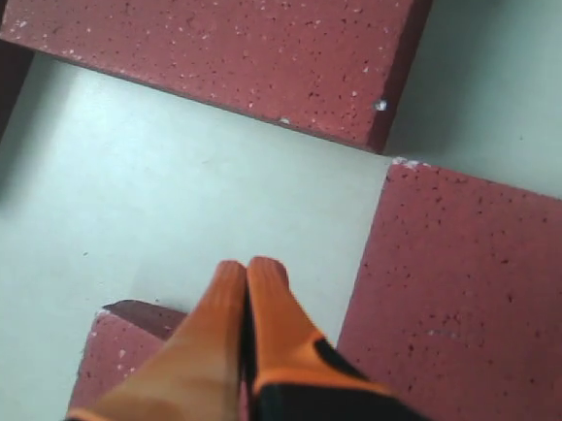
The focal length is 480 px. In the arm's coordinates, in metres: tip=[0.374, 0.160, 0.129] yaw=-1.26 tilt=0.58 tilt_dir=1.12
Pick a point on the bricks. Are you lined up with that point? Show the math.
Bricks: at (223, 28)
Going straight down, the gripper lands at: (362, 240)
Gap right in the picture ≈ -0.062 m
Gap up in the picture ≈ 0.106 m
Picture right, in the arm's axes = (cos(yaw), sin(yaw)) = (cos(-1.26), sin(-1.26)) = (0.306, -0.952)
Picture up, in the arm's axes = (-sin(yaw), cos(yaw)) = (0.952, 0.306)
Move = gap right * picture right + gap up * picture up = -0.062 * (0.306, -0.952) + 0.106 * (0.952, 0.306) = (0.082, 0.091) m
Target = tip + move = (0.374, 0.160) + (0.082, 0.091) = (0.456, 0.251) m
Length of the move = sqrt(0.082^2 + 0.091^2) = 0.122 m
Lined up (within 0.02 m)? 0.122 >= 0.02, so no
